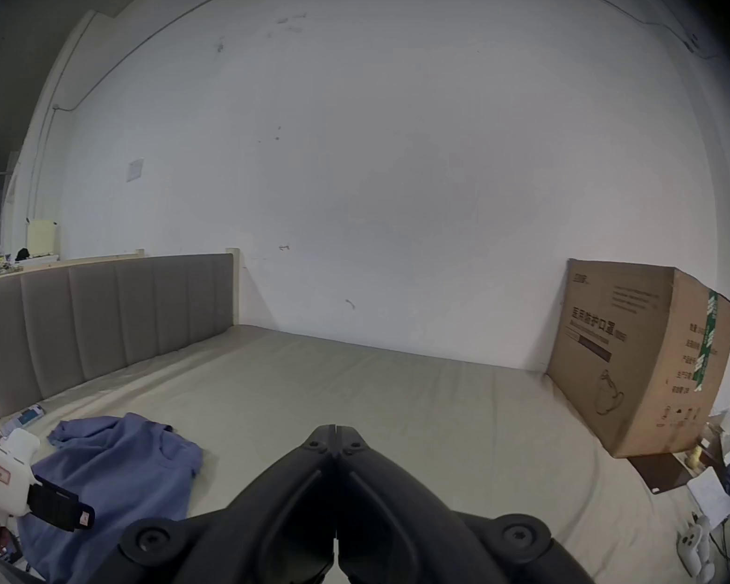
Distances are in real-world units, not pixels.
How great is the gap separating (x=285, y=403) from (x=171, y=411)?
28.7cm

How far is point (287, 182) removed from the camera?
113.1 centimetres

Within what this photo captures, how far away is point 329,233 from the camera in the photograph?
112.2 centimetres

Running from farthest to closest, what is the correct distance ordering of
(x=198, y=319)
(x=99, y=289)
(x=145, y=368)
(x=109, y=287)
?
(x=198, y=319)
(x=145, y=368)
(x=109, y=287)
(x=99, y=289)

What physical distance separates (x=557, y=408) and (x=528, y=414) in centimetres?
15.3

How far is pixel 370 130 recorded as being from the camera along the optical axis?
3.372ft

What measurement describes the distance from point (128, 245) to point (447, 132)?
6.958ft

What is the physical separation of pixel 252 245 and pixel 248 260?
3.16 inches

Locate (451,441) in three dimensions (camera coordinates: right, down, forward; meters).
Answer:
(0.203, 0.326, 0.515)

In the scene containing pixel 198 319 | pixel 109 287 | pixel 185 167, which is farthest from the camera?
pixel 185 167

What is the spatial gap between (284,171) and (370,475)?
128.5 cm

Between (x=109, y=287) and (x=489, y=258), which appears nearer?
(x=109, y=287)

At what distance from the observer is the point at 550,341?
3.209ft

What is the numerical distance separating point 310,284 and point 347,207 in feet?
1.228

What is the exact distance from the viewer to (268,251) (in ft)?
3.908

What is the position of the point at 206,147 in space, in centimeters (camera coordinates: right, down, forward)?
(-86.9, -85.4, 119.8)

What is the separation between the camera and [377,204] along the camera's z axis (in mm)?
1068

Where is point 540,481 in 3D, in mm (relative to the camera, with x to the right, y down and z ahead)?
(372, 365, 370)

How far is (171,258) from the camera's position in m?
0.798

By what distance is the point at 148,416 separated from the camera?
0.419 m

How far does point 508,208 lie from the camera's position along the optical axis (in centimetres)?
95.9

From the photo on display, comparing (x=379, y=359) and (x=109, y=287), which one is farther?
(x=379, y=359)

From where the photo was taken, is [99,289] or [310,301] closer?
[99,289]
